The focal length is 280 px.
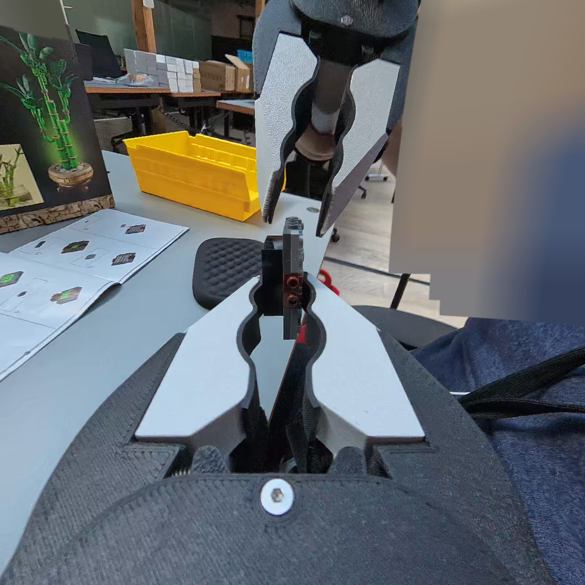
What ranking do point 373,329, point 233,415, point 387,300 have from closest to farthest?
point 233,415
point 373,329
point 387,300

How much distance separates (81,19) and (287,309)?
658.6cm

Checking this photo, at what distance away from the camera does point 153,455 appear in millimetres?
58

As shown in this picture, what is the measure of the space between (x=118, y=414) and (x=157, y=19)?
744.6 centimetres

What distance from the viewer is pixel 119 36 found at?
4884 mm

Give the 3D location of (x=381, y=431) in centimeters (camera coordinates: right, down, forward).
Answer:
(2.1, 3.3, 6.4)

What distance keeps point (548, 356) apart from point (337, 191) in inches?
6.64

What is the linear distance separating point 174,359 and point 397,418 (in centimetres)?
6.4

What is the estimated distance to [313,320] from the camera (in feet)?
0.332

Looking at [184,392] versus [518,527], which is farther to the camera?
[184,392]

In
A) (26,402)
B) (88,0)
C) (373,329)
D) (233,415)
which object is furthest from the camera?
(88,0)

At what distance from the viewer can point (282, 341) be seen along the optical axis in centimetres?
34.1

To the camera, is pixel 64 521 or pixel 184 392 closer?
pixel 64 521

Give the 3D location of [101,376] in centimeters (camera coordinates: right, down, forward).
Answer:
(-18.7, 8.4, 26.3)

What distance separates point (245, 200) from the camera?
1.839 feet

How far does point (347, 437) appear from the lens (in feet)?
0.213

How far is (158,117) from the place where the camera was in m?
3.130

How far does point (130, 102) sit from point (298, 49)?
2984 mm

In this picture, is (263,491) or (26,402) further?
(26,402)

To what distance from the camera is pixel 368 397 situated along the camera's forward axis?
0.236 feet

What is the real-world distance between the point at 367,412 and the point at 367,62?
18.9cm

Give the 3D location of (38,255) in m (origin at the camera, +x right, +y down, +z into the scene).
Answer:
(-0.365, -0.051, 0.394)

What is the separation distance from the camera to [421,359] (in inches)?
10.84
